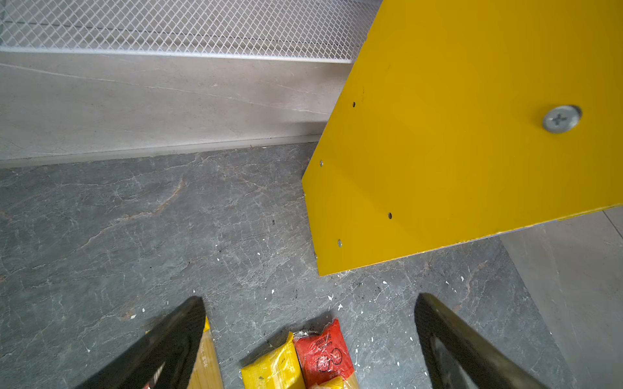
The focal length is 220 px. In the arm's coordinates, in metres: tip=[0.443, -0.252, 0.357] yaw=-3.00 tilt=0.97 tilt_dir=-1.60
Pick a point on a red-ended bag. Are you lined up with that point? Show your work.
Red-ended bag: pixel (323, 354)
Where the gripper would land, going straight down: (262, 308)
Offset right in the picture ~ 0.101 m
Offset up in the picture ~ -0.063 m
Picture right, in the arm's axes = (cos(yaw), sin(yaw)) = (cos(-3.00), sin(-3.00)) = (-0.990, -0.141)
Picture up, in the arm's axes = (-sin(yaw), cos(yaw)) = (0.141, -0.990)
Move = offset right * picture right + offset up * picture up = 0.101 * (-0.990, -0.141) + (-0.063) * (0.141, -0.990) = (-0.109, 0.048) m
New position = tip + move = (0.443, -0.252) + (-0.109, 0.048) = (0.334, -0.204) m
Length of the move = sqrt((-0.109)**2 + 0.048**2) = 0.119 m
Lined up (within 0.02 m)? 0.119 >= 0.02, so no
